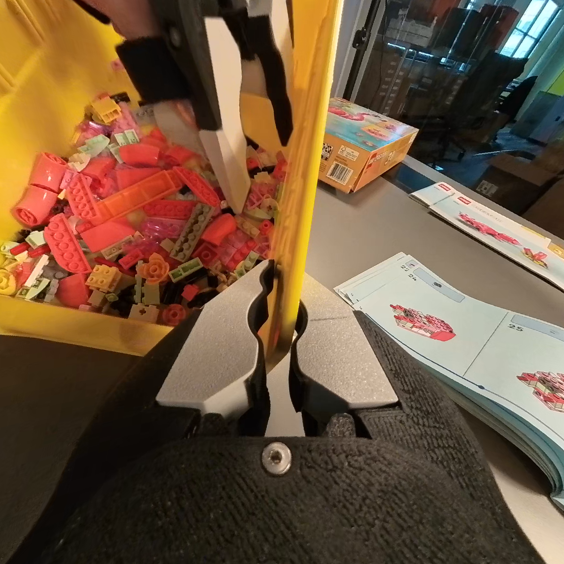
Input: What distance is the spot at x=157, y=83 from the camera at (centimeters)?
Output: Somewhere near 12.4 cm.
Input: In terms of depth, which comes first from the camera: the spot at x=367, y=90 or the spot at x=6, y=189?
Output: I'd say the spot at x=6, y=189.
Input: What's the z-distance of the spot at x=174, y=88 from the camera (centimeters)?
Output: About 12.5 cm.
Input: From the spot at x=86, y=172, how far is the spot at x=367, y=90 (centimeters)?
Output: ~387.4 cm
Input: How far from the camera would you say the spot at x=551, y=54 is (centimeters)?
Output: The spot at x=551, y=54 sits about 373.6 cm away.
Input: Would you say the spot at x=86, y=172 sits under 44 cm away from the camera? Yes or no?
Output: yes
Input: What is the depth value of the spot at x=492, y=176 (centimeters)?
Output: That's 241.2 cm.
